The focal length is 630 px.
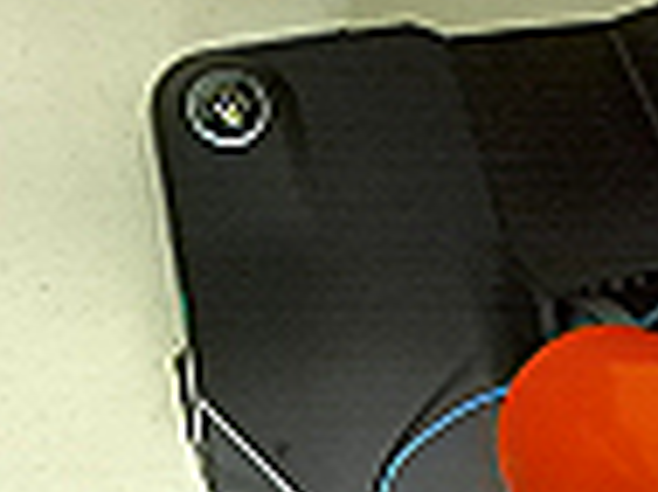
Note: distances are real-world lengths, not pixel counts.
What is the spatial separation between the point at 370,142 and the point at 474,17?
444 mm

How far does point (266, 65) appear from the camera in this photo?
46.3cm

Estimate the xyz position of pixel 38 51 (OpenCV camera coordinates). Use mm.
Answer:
(-317, -214, 752)

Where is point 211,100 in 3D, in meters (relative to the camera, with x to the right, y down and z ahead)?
(-0.078, -0.099, 0.446)

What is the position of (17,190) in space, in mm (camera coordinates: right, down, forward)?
(-328, -58, 726)

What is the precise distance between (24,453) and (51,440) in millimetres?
29

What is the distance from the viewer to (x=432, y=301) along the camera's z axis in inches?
16.60

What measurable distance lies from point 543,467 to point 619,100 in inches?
18.35

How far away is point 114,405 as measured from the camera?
69.5 cm

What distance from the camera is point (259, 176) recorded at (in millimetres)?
441

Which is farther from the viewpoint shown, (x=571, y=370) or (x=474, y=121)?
(x=474, y=121)

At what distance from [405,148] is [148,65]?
0.421m

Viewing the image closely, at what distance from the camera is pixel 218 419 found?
398 millimetres

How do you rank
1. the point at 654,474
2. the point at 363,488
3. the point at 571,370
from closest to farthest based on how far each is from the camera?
the point at 654,474 → the point at 571,370 → the point at 363,488

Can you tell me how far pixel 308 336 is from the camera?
0.415 m

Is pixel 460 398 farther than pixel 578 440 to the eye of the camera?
Yes

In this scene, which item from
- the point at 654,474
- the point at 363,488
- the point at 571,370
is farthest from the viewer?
the point at 363,488

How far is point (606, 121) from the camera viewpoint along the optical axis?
1.666ft

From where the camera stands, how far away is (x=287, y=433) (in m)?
0.397

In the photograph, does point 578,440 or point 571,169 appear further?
point 571,169

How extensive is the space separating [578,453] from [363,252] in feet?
1.016

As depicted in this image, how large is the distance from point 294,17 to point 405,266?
0.470 meters

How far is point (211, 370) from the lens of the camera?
40.8 cm
